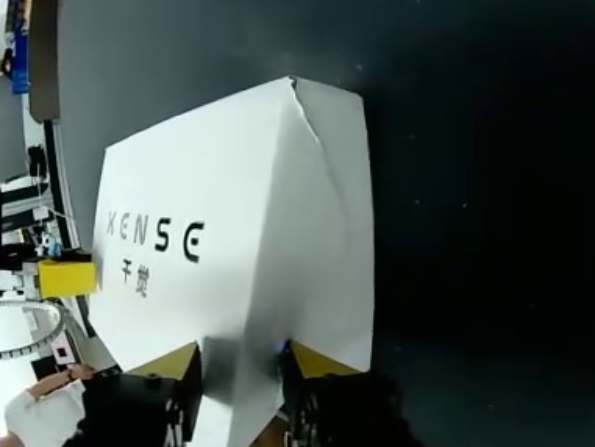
Find the distance between point (x=60, y=91) and the camera. (in cm) 57.1
How do point (x=74, y=310) and point (x=452, y=213) compare, which is closer to the camera? point (x=452, y=213)
If I'm looking through this camera, how far away is point (x=199, y=47)? (in cm) 18.8
